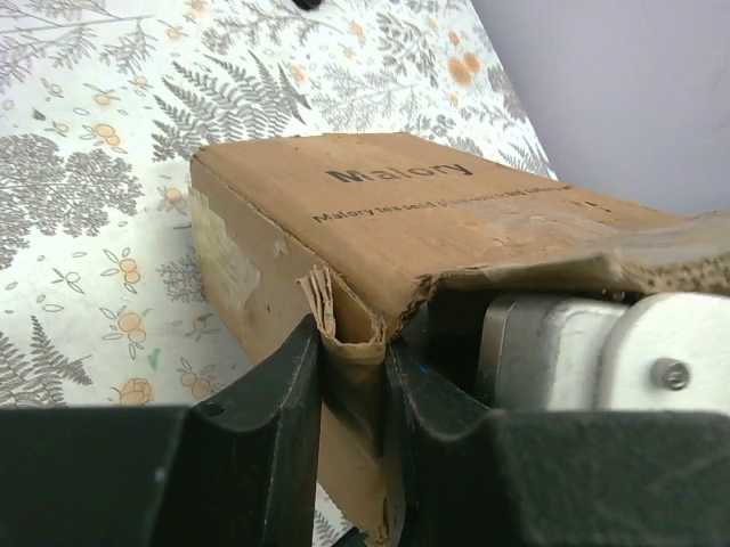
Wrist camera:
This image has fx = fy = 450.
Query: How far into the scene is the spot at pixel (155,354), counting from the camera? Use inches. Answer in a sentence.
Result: The camera is separated from the spot at pixel (155,354) by 11.0 in.
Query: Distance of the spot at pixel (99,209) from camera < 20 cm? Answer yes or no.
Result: No.
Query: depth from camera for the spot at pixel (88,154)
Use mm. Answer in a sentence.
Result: The spot at pixel (88,154) appears at a camera distance of 289 mm.
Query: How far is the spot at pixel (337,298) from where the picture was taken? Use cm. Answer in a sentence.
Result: From where the picture was taken, the spot at pixel (337,298) is about 13.3 cm away.
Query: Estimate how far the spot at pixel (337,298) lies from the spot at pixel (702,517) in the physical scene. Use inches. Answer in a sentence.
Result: As the crow flies, the spot at pixel (702,517) to the spot at pixel (337,298) is 4.3 in.
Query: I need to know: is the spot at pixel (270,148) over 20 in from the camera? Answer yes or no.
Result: No.
